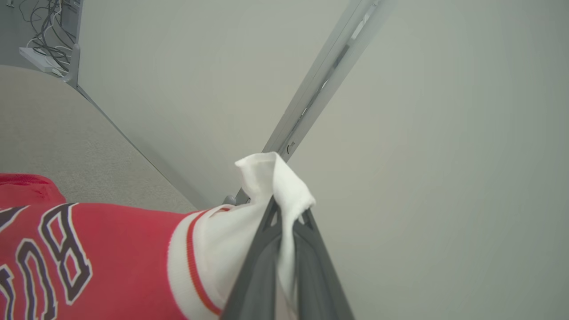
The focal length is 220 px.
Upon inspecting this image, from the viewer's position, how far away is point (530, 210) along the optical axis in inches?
14.94

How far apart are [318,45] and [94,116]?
1.600 ft

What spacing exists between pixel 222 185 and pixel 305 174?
0.267 meters

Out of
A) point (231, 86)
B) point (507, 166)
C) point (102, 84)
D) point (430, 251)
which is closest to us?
point (507, 166)

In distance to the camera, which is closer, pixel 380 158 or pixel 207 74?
pixel 380 158

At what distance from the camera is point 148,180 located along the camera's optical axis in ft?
1.329

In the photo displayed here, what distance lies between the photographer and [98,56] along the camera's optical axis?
2.464ft

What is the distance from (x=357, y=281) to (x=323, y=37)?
57.8 centimetres

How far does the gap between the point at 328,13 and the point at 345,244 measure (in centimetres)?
52.0

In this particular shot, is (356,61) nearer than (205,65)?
Yes

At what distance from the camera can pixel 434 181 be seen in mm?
433

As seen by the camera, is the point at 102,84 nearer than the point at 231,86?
No

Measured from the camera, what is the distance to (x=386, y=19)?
40.5 cm

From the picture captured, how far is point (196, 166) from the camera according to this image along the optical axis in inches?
26.68

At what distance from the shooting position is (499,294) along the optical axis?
0.426m

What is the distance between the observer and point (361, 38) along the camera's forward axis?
16.93 inches

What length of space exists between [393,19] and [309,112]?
23.4 cm

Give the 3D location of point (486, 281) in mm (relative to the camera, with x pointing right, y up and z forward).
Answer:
(415, -250, 432)

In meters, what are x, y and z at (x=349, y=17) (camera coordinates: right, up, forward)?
(0.128, 0.281, 0.428)

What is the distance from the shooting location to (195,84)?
23.87 inches

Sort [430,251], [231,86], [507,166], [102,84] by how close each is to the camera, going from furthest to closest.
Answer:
[102,84]
[231,86]
[430,251]
[507,166]

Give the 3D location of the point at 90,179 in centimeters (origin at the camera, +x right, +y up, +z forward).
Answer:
(-29.8, -3.0, 32.8)

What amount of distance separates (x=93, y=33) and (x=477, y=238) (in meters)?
1.248
